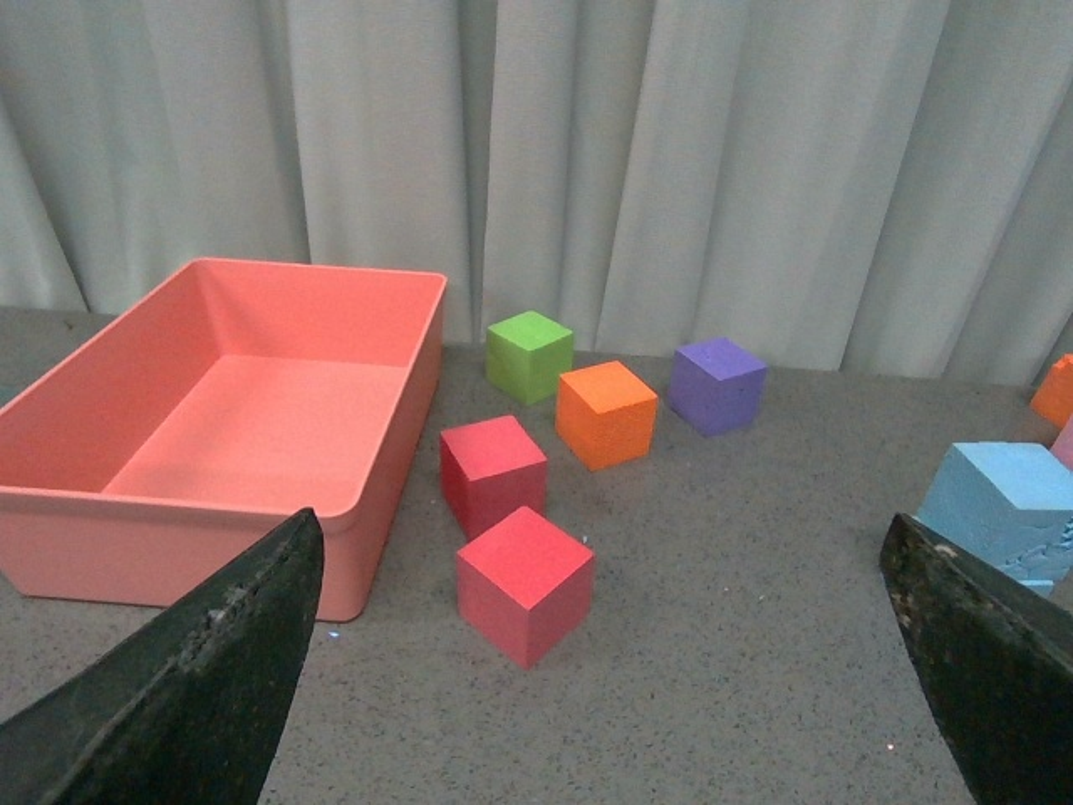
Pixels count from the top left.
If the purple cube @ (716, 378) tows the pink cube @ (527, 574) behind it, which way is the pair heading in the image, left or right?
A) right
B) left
A
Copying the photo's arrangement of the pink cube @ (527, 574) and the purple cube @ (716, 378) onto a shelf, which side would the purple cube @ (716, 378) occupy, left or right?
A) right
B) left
A
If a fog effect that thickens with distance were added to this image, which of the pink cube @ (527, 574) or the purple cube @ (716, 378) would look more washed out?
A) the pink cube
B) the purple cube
B
